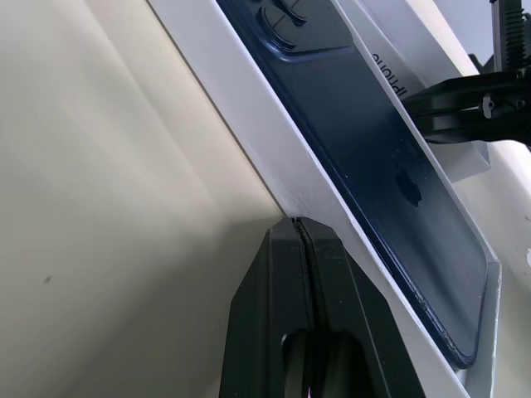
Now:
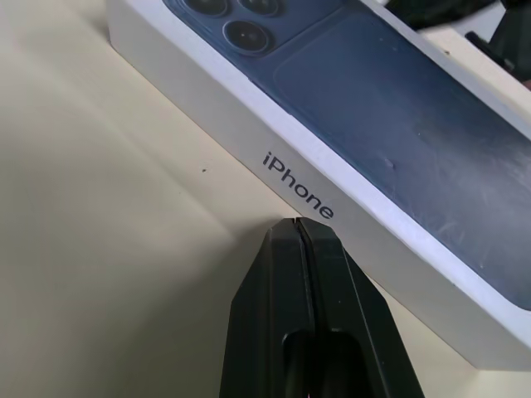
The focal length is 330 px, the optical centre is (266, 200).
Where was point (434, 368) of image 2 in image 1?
out of view
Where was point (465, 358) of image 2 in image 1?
out of view
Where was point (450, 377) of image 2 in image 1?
out of view
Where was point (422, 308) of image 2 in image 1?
out of view
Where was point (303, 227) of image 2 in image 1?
on the gripper
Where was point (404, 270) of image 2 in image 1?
out of view
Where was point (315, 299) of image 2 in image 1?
on the gripper
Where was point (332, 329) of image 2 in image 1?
on the gripper
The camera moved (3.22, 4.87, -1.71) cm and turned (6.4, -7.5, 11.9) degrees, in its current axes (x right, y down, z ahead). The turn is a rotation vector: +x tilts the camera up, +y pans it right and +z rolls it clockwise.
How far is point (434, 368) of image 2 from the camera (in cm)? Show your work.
In image 1: out of view, so can't triangulate
Estimated depth ≈ 9.8 cm
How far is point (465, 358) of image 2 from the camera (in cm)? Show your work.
In image 1: out of view, so can't triangulate
Estimated depth ≈ 10.1 cm
